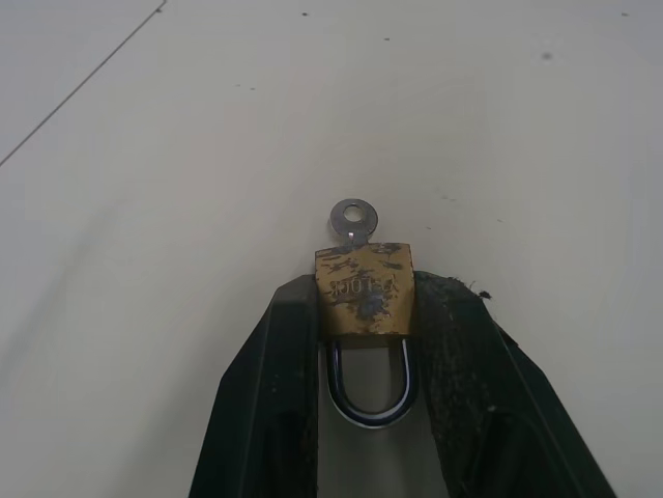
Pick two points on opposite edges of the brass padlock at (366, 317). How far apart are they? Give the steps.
True size ~ 5.3 cm
Edges: (359, 199), (374, 427)
Apparent size = sqrt((374 - 359)**2 + (427 - 199)**2) = 228 px
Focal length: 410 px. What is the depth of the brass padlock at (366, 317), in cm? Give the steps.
Depth = focal length * true size / apparent size = 410 * 5.3 / 228 = 9.5 cm
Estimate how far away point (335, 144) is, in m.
0.126
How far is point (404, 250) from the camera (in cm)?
9.3
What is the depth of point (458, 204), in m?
0.114
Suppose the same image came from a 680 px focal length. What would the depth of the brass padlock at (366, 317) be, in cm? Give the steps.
Depth = focal length * true size / apparent size = 680 * 5.3 / 228 = 15.8 cm
